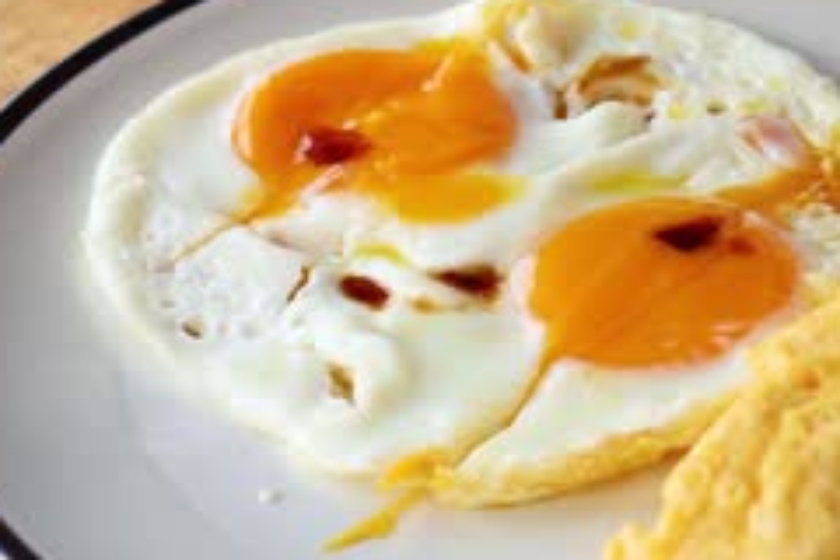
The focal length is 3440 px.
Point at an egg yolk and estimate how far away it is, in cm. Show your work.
Location: (379, 131)
Edges: (236, 131), (512, 134)
Span in pixels = √((512 - 236)² + (134 - 131)²) = 276 px
Real span ≈ 4.9 cm
Depth = focal length × real span / span in pixels = 3440 × 4.9 / 276 = 61.1 cm
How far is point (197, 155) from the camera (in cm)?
61.7
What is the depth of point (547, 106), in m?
0.625
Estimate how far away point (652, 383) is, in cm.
55.8
